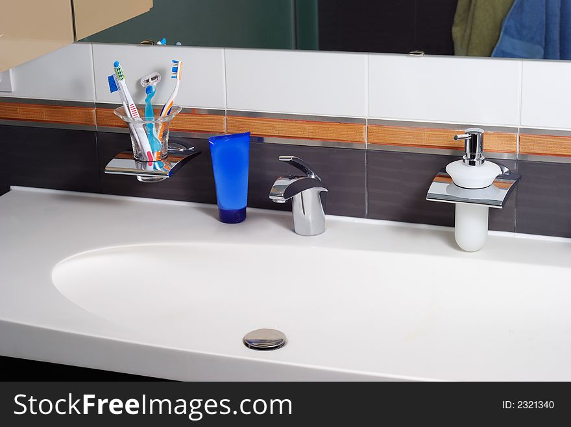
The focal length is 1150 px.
- larger item between the chrome soap dispenser pump at (472, 190) and the blue plastic tube at (231, 175): the chrome soap dispenser pump
- the blue plastic tube at (231, 175)_width: 0.06 metres
- the blue plastic tube at (231, 175) depth estimate: 1.94 metres
- the sink drain cover at (265, 339) z-depth: 1.72 metres
- larger physical object the white toothbrush at (132, 113) or the sink drain cover at (265, 339): the white toothbrush
